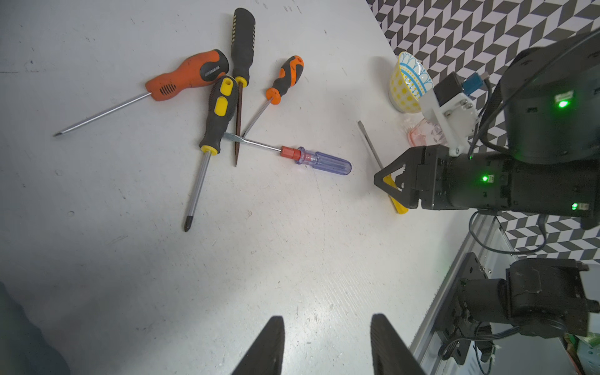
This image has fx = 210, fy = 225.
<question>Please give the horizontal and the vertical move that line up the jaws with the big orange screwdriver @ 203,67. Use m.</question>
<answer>left 0.116, then up 0.105</answer>
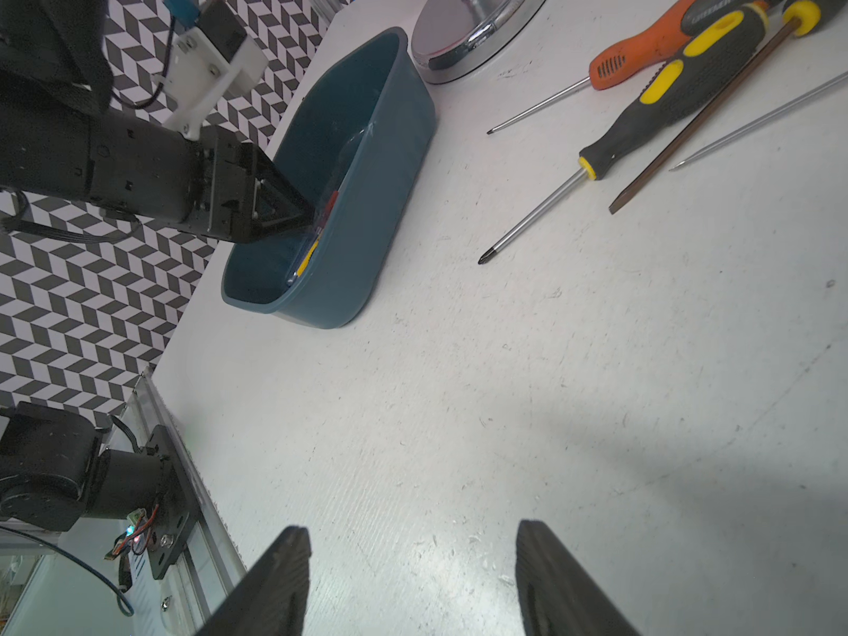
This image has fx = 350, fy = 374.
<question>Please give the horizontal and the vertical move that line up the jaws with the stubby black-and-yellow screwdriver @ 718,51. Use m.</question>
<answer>right 0.140, then up 0.121</answer>
